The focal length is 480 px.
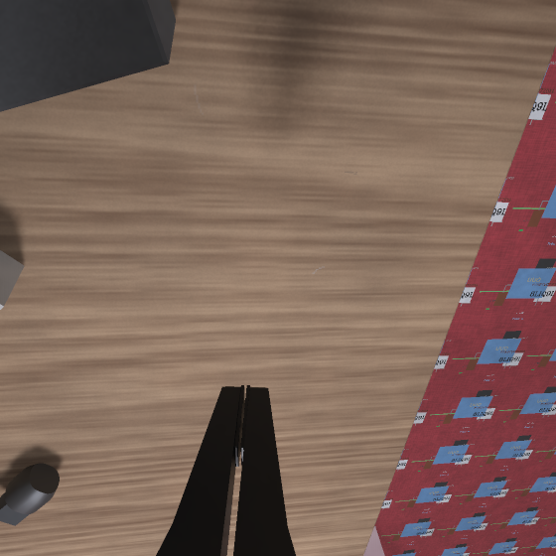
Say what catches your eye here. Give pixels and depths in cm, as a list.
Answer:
- plug (28, 492): 23.8 cm

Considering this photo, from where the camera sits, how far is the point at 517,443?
147.4 centimetres

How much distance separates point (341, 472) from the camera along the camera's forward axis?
30.0 cm

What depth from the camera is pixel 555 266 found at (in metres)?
1.089

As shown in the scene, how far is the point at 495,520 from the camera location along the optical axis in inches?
68.45

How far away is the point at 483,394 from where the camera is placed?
131.3 centimetres

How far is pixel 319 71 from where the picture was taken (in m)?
0.164

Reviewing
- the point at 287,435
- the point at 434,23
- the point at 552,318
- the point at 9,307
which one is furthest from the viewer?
the point at 552,318

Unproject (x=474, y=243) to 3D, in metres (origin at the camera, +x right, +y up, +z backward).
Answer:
(0.087, 0.015, -0.215)

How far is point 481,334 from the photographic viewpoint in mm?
1177

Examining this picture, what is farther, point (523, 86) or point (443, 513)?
point (443, 513)

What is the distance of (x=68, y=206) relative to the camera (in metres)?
0.177

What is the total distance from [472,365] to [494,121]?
1.168 metres

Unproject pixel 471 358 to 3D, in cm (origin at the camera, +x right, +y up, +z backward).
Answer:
(48.8, -20.5, -122.2)

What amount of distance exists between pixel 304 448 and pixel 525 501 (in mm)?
1786

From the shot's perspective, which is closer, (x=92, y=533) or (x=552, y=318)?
(x=92, y=533)

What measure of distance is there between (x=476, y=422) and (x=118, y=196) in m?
1.425

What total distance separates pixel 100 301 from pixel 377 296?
122mm
